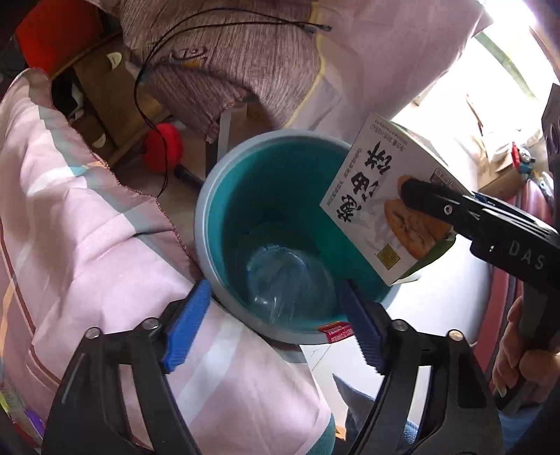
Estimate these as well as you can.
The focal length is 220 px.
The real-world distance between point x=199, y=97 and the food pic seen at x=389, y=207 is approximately 0.263 m.
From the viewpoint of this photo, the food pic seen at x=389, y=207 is 0.133 m away.
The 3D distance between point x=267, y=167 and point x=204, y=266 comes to 0.148 m.
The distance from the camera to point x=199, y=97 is 0.238 m.
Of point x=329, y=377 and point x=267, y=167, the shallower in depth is point x=267, y=167.
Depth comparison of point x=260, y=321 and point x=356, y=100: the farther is point x=356, y=100.
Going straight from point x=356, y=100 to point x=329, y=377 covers 0.742 m.
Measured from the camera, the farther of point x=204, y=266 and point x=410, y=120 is point x=410, y=120.
